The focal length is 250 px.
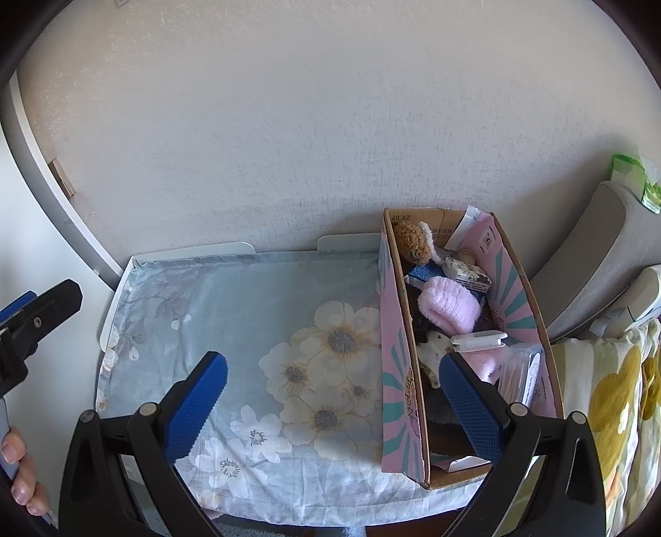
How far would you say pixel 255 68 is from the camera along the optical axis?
0.596 ft

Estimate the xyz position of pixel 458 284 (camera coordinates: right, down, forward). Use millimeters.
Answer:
(156, 6, 282)

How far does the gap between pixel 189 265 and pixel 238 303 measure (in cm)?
13.3

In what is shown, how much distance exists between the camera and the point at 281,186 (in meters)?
0.30

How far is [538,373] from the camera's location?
18.6cm

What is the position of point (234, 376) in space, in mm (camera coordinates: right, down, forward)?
(-130, 130, 310)

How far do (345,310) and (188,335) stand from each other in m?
0.25

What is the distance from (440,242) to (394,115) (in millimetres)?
199

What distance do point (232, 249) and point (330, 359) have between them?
23.2cm

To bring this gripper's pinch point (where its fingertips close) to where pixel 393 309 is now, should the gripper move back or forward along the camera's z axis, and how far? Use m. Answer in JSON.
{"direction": "forward", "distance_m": 0.149}

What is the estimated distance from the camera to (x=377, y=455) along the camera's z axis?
0.784 ft

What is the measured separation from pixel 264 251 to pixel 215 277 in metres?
0.10

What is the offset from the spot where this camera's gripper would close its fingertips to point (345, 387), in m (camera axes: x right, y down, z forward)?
(0.017, 0.096, 0.164)

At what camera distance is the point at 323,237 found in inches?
14.72

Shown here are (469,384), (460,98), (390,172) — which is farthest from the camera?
(390,172)

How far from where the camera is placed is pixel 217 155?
0.849 feet

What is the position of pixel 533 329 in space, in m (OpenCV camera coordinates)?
(0.234, 0.057, 0.219)

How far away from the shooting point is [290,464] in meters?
0.24

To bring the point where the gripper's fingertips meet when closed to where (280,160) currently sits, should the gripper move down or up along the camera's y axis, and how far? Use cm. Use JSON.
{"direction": "up", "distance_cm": 17.8}

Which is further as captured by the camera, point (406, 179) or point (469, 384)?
point (406, 179)

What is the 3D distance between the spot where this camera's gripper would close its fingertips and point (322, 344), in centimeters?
20.7

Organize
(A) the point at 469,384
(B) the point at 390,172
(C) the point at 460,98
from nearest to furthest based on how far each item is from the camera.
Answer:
(A) the point at 469,384, (C) the point at 460,98, (B) the point at 390,172

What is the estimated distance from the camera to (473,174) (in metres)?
0.28

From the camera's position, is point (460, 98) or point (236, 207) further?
point (236, 207)

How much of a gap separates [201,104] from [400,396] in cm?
37.8

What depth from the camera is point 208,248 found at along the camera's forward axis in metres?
0.39

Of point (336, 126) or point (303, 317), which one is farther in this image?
point (303, 317)
